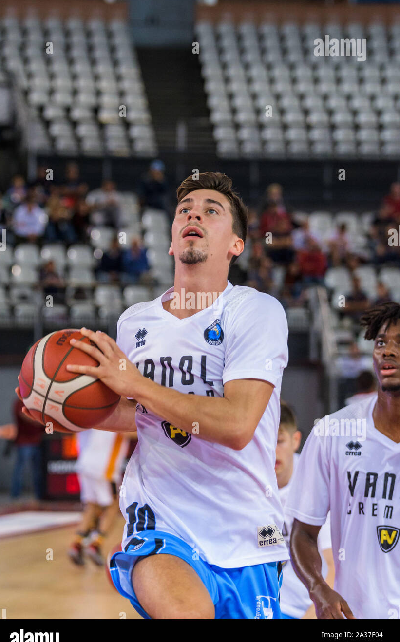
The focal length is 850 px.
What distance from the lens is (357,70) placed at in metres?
19.8

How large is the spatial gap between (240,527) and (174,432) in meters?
0.39

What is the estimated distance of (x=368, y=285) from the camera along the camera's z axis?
12.7m

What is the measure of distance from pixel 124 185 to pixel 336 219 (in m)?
4.19

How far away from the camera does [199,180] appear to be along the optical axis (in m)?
3.22

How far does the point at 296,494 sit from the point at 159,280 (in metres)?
9.65

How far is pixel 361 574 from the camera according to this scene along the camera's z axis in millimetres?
3292

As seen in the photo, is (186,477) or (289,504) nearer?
(186,477)

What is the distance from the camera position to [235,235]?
317 centimetres

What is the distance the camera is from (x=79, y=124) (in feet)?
56.3

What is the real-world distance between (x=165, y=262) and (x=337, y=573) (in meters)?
10.7

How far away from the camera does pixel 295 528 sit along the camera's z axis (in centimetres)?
349

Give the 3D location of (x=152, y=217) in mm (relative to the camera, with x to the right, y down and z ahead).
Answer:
(-798, -1756, 14309)

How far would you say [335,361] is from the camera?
1112cm

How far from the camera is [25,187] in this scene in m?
14.6

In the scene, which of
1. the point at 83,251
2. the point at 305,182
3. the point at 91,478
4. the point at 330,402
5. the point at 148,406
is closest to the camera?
the point at 148,406

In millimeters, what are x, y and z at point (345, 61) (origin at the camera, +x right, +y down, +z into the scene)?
(3433, -6114, 20008)

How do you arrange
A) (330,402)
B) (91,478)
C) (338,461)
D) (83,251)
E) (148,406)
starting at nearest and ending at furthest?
(148,406) < (338,461) < (91,478) < (330,402) < (83,251)

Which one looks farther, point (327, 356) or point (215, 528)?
point (327, 356)

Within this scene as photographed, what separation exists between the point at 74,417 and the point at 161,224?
1167cm

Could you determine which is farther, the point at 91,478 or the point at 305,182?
the point at 305,182

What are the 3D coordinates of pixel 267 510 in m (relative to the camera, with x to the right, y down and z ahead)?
(0.23, 0.65, 2.91)

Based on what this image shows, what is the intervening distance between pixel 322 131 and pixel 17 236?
23.7 ft
